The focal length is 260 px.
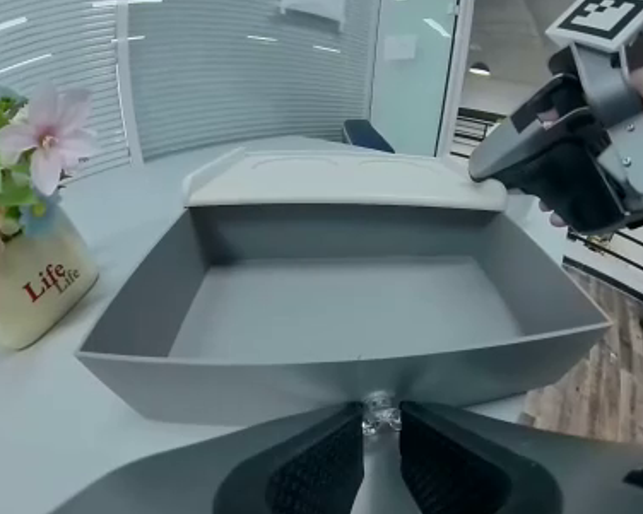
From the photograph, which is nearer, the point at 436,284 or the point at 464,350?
the point at 464,350

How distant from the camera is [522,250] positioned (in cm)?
14.4

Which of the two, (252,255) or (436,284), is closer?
(436,284)

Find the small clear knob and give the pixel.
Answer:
(380, 412)

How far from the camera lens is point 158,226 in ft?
1.052

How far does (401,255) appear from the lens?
212 millimetres

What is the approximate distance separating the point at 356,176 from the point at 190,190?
130mm

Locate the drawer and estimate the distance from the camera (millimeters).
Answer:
(348,308), 165 millimeters

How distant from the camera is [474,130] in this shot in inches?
92.68

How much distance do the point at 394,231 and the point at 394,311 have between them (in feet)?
0.226

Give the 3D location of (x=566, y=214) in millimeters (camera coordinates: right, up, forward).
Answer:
(185, 38, 143)

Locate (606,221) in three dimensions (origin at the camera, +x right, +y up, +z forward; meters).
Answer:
(0.197, 0.032, 0.114)

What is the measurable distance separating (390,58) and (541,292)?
1.753 m

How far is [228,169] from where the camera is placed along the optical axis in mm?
238

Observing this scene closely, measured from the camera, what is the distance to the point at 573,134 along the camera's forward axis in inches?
4.53

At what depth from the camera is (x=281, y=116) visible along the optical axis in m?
1.019

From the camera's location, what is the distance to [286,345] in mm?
149

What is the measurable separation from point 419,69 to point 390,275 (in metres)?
2.019

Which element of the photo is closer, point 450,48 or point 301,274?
point 301,274
